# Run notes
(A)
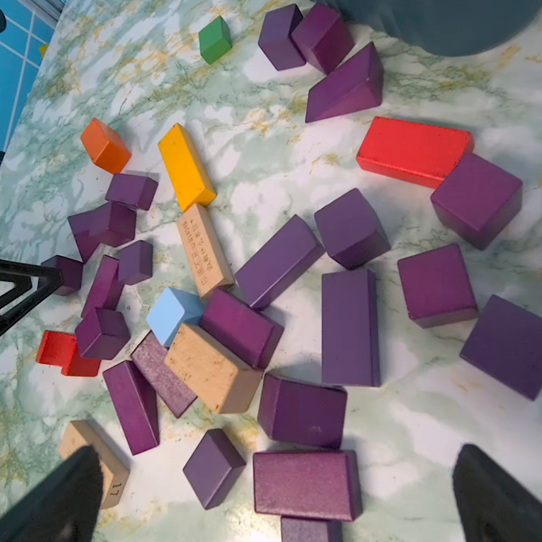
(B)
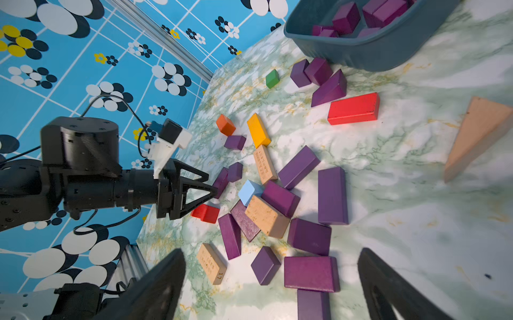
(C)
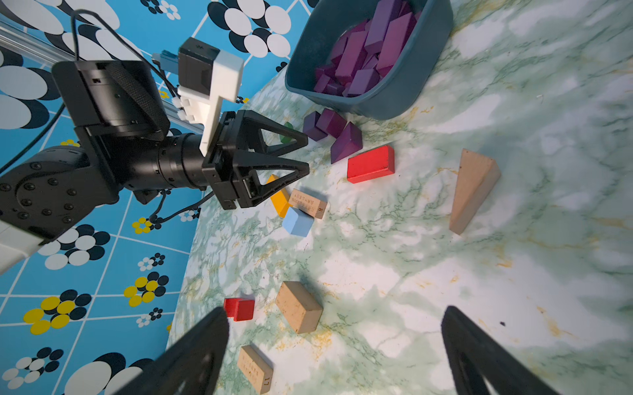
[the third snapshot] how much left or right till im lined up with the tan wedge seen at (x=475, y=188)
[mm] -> Right: 110 millimeters
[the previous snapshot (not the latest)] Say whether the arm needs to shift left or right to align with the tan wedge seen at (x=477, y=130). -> Right
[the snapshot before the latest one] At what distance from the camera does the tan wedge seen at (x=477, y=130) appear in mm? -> 134 millimeters
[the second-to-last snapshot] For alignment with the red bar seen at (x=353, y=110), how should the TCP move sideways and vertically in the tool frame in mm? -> Right: 108 millimeters, then up: 35 millimeters
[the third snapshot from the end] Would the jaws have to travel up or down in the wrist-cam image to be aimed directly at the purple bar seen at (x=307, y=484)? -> Down
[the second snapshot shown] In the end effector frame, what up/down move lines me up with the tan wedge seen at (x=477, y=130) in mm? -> Up: 44 millimeters
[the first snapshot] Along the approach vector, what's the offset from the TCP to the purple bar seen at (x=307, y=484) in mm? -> 59 millimeters
